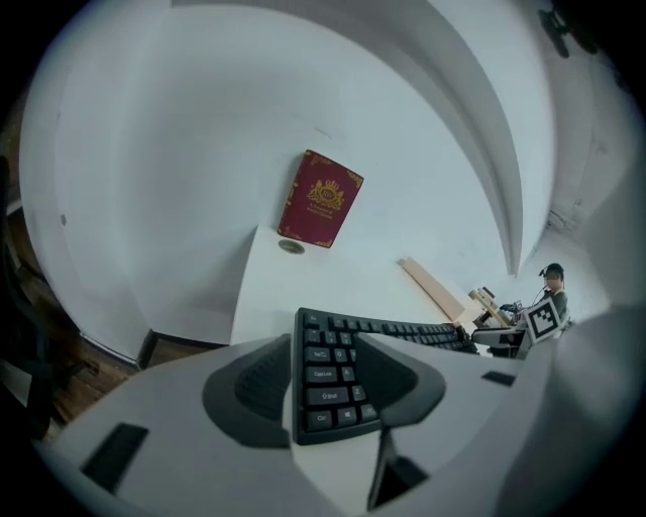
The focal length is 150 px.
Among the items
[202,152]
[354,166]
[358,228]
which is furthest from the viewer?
[358,228]

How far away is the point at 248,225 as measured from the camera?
1.302 ft

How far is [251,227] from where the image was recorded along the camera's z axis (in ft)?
1.321

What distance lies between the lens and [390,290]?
39.4cm

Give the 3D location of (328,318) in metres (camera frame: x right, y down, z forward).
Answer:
(0.006, 0.070, 0.170)

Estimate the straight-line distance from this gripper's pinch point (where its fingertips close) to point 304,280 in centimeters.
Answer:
18.4

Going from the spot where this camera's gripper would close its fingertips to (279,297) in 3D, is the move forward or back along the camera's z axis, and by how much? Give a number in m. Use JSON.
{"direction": "forward", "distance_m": 0.117}

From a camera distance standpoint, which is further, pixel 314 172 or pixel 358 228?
pixel 358 228

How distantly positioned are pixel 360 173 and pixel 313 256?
27.6 centimetres

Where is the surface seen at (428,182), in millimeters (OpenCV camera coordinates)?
(385, -281, 458)

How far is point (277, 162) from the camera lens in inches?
12.98

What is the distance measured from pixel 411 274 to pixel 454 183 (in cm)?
43.4

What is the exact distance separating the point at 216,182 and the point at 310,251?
0.304 metres

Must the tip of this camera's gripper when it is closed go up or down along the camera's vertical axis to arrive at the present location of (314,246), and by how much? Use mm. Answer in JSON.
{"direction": "up", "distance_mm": 88}

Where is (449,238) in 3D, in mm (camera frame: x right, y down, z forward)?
(659, -105, 657)

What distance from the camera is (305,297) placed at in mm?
251

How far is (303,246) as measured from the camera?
39.9 cm

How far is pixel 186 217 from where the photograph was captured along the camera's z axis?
0.331m

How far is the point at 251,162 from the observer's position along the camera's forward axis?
31.4 cm

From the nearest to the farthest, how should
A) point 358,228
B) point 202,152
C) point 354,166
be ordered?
point 202,152 → point 354,166 → point 358,228

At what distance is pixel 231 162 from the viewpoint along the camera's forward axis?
0.983ft

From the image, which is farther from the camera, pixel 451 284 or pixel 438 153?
pixel 451 284

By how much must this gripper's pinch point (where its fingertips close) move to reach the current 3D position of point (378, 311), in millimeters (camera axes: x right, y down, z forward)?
(105, 55, 185)

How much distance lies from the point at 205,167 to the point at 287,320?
402mm

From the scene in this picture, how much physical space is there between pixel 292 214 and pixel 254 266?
176 mm

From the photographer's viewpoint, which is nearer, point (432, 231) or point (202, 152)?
point (202, 152)

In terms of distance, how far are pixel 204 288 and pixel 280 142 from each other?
0.527 m
